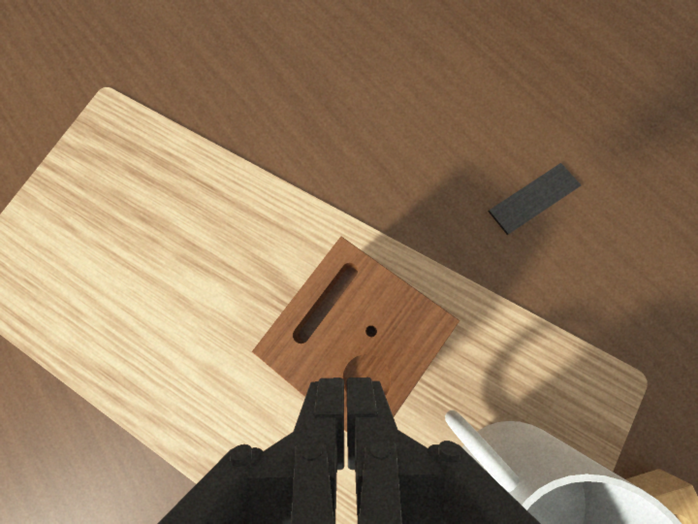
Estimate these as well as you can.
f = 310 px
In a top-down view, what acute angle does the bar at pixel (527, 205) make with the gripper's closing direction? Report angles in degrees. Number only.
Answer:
32
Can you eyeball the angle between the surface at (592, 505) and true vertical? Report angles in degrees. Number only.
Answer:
0
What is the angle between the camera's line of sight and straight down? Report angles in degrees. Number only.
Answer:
12
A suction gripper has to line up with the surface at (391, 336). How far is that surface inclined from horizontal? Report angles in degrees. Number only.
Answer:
0
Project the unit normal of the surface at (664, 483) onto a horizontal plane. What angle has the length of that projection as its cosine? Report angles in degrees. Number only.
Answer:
0
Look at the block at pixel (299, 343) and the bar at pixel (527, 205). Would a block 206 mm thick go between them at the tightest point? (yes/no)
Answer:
No.
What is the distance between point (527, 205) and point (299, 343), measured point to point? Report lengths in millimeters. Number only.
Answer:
218
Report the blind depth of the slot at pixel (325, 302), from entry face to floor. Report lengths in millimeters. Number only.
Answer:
17
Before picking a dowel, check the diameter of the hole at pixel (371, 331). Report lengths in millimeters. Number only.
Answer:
7
